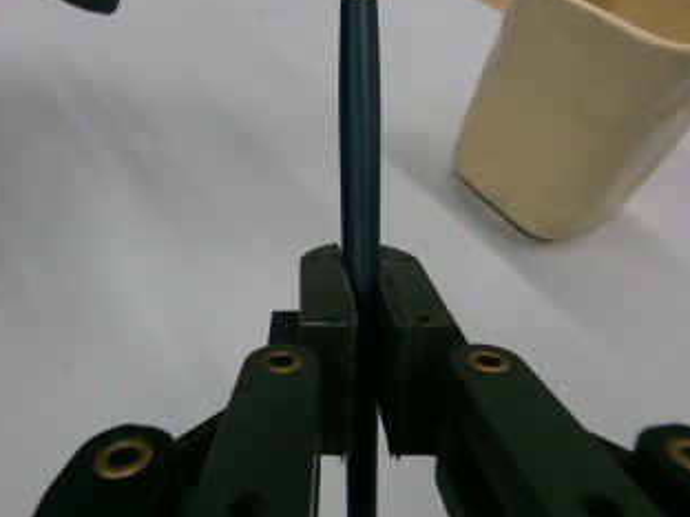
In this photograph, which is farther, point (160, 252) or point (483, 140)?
point (483, 140)

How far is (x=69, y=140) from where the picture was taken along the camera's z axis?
0.858 ft

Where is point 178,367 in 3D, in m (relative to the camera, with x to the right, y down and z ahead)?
(-0.066, 0.043, 0.187)

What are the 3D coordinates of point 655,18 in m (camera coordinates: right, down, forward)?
(0.147, -0.114, 0.236)

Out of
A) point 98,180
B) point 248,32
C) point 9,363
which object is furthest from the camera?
point 248,32

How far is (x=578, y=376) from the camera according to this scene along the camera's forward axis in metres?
0.210

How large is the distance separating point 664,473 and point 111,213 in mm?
238

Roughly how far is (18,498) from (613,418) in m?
0.221

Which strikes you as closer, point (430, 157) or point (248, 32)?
point (430, 157)

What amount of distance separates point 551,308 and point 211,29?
310 mm

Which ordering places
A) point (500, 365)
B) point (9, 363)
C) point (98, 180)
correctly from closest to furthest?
1. point (500, 365)
2. point (9, 363)
3. point (98, 180)

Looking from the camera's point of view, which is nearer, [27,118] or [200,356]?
[200,356]

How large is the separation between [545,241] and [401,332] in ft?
0.692

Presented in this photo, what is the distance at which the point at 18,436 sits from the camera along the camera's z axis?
16.2cm

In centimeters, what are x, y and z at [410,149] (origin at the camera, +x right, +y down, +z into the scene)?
(3.9, -6.7, 29.6)

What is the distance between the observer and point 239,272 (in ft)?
0.720

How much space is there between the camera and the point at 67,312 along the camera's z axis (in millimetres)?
195

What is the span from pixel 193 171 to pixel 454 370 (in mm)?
225

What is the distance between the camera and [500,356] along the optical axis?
71 millimetres

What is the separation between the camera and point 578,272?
248mm

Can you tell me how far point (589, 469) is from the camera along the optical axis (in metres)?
0.050

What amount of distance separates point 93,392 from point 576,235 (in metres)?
0.245

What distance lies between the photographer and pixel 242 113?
297mm
